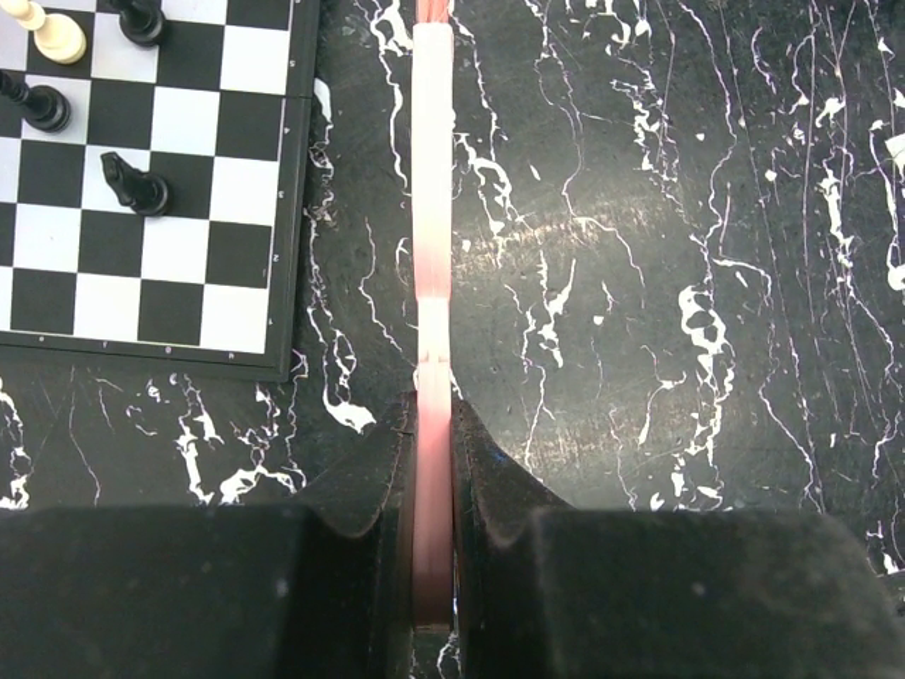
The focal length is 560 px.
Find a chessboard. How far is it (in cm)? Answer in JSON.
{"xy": [190, 286], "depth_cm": 30.7}
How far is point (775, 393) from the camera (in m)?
0.335
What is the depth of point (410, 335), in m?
0.330
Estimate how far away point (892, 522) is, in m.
0.338
